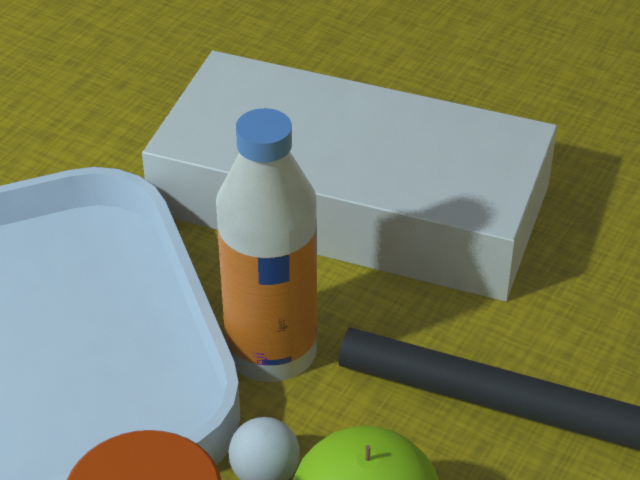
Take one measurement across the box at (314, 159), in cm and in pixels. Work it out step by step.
Physical size ≈ 25.6 cm
Endpoints: (163, 122), (537, 214)
Size in the image = √((537 − 163)² + (214 − 122)²) = 385 px
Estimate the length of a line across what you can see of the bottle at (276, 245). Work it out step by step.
Physical size ≈ 5.5 cm
Endpoints: (219, 245), (316, 245)
Size in the image = 316 − 219 = 97 px
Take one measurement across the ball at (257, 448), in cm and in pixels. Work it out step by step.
Physical size ≈ 3.8 cm
Endpoints: (229, 448), (298, 448)
Size in the image = 298 − 229 = 69 px
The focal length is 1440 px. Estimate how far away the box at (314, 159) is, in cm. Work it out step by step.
Distance from the camera = focal length × physical size / size in the image = 1440 × 25.6 / 385 = 95.8 cm
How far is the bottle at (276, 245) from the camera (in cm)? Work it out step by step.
Distance from the camera = focal length × physical size / size in the image = 1440 × 5.5 / 97 = 81.6 cm
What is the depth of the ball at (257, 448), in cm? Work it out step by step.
Distance from the camera = focal length × physical size / size in the image = 1440 × 3.8 / 69 = 79.3 cm
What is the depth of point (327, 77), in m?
1.00
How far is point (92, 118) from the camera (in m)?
1.05
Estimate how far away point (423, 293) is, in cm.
92.4
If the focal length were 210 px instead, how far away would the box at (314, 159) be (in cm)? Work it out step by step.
Distance from the camera = focal length × physical size / size in the image = 210 × 25.6 / 385 = 14.0 cm
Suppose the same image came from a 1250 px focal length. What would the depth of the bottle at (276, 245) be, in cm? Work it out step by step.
Distance from the camera = focal length × physical size / size in the image = 1250 × 5.5 / 97 = 70.9 cm
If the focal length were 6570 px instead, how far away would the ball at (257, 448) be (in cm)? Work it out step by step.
Distance from the camera = focal length × physical size / size in the image = 6570 × 3.8 / 69 = 361.8 cm
